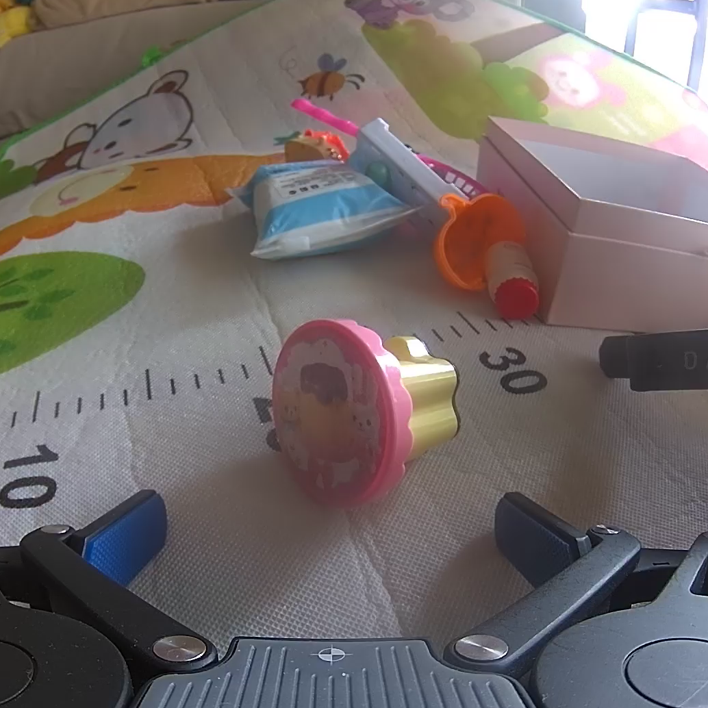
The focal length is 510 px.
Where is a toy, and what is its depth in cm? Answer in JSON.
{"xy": [360, 407], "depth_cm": 13.1}
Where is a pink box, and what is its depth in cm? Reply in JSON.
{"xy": [641, 239], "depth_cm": 21.4}
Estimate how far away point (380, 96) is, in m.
0.542
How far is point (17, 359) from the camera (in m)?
0.215
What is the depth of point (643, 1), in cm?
200.7
